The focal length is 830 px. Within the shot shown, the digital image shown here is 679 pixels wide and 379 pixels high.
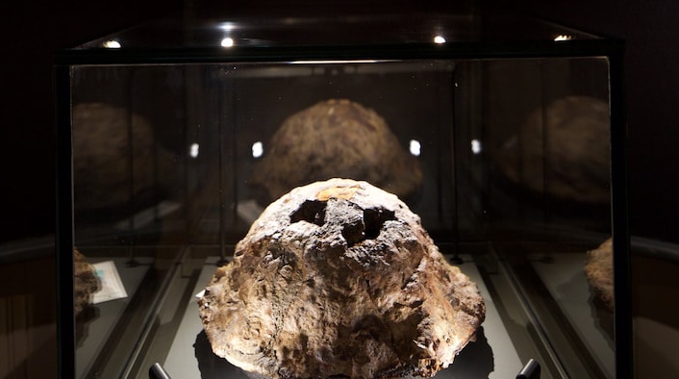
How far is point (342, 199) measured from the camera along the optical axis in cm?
121

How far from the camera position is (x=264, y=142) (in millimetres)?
1391

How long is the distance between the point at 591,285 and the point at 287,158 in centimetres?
53

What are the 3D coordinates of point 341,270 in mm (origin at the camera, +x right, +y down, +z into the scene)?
(3, 110, 1127)

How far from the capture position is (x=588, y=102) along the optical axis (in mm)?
1172

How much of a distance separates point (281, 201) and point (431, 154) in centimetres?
36

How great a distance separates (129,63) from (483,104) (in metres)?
0.72

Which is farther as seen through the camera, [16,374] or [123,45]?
[16,374]

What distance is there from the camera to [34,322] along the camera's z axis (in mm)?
1944

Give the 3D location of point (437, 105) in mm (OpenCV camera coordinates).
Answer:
(170, -147, 1463)

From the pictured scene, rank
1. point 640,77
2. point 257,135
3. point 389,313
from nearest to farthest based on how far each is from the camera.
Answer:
point 389,313, point 257,135, point 640,77

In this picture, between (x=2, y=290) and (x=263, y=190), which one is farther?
(x=2, y=290)

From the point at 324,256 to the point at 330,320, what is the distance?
0.09 m

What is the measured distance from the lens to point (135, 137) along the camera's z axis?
1.36m

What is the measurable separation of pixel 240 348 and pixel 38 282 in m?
0.95

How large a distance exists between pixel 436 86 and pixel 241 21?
491 mm

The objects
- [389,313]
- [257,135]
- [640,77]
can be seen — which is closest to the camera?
[389,313]

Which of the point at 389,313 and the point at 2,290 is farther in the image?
the point at 2,290

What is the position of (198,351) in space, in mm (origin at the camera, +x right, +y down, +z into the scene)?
(-233, 268, 1361)

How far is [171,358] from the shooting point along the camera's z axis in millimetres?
1350

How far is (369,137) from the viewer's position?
57.0 inches

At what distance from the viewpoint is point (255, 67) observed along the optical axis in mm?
1143

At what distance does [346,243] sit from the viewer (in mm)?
1143
